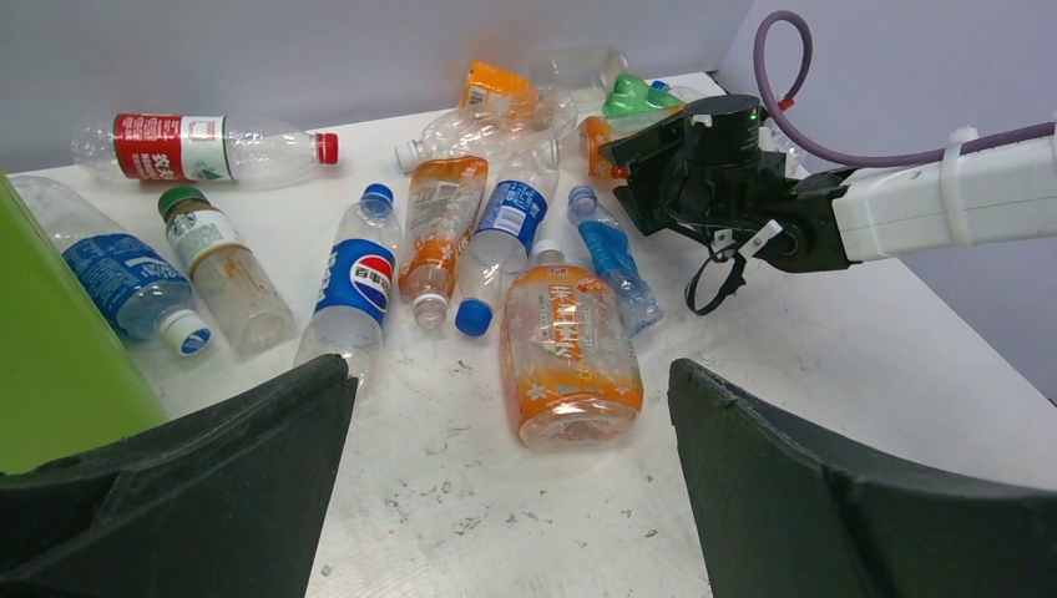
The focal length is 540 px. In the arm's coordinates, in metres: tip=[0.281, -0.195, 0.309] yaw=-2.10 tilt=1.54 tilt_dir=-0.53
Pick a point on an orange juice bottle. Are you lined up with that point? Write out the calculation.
Orange juice bottle: pixel (566, 354)
Where the gripper would land if lowered straight down: (433, 579)
Error right in the picture ≈ 0.082 m
Error up in the picture ≈ 0.153 m
Picture right, in the arm's axes = (cos(yaw), sin(yaw)) = (cos(-2.10), sin(-2.10)) = (-0.505, -0.863)
Picture up, in the arm's axes = (-sin(yaw), cos(yaw)) = (0.863, -0.505)
Move = error right * picture right + error up * picture up = 0.082 * (-0.505, -0.863) + 0.153 * (0.863, -0.505) = (0.091, -0.148) m
New position = tip + move = (0.281, -0.195) + (0.091, -0.148) = (0.372, -0.343) m
Length of the move = sqrt(0.091^2 + (-0.148)^2) = 0.174 m
Lined up (within 0.02 m)? 0.174 >= 0.02, so no
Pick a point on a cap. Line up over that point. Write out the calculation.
Cap: pixel (185, 333)
Where the gripper would land if lowered straight down: (433, 579)
Error right in the picture ≈ -0.209 m
Error up in the picture ≈ 0.150 m
Picture right, in the arm's axes = (cos(yaw), sin(yaw)) = (cos(-2.10), sin(-2.10)) = (-0.505, -0.863)
Picture up, in the arm's axes = (-sin(yaw), cos(yaw)) = (0.863, -0.505)
Move = error right * picture right + error up * picture up = -0.209 * (-0.505, -0.863) + 0.150 * (0.863, -0.505) = (0.235, 0.105) m
New position = tip + move = (0.281, -0.195) + (0.235, 0.105) = (0.516, -0.090) m
Length of the move = sqrt(0.235^2 + 0.105^2) = 0.257 m
Lined up before moving (within 0.02 m)? 0.257 >= 0.02, so no
